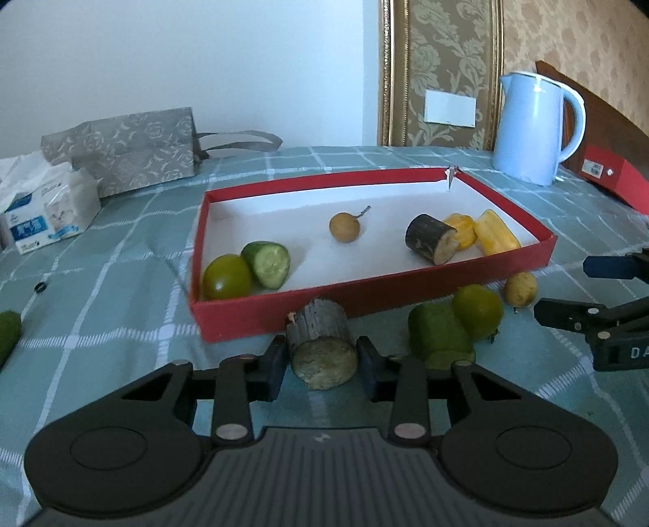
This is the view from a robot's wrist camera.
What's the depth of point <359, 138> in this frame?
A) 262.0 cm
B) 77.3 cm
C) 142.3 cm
B)
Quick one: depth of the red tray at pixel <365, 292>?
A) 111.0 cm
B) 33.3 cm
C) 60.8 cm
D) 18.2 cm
D)
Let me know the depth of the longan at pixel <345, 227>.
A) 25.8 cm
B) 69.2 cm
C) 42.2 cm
A)
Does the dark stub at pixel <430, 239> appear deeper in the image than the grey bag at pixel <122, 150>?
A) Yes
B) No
B)
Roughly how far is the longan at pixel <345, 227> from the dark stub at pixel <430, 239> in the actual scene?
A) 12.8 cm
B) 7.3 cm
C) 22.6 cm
B)
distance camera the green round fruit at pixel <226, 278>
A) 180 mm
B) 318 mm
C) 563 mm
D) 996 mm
A)
